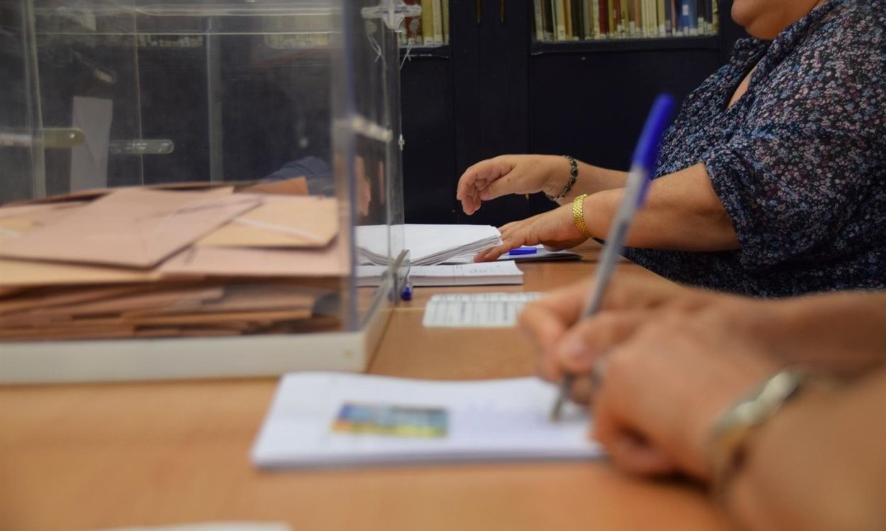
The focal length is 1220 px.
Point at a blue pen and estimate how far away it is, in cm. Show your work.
Location: (626, 213)
Edge pixels: (553, 418), (665, 94)
Size in the image = √((665 − 553)² + (418 − 94)²) = 343 px
Real size ≈ 15.6 cm
Depth = focal length × real size / size in the image = 1220 × 15.6 / 343 = 55.5 cm
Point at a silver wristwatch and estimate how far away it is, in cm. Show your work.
Location: (748, 423)
Edge pixels: (713, 488), (794, 367)
Size in the image = √((794 − 713)² + (488 − 367)²) = 146 px
Real size ≈ 6.0 cm
Depth = focal length × real size / size in the image = 1220 × 6.0 / 146 = 50.1 cm
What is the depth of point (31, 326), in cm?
70.5
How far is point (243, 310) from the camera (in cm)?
70.6
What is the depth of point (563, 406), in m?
0.600
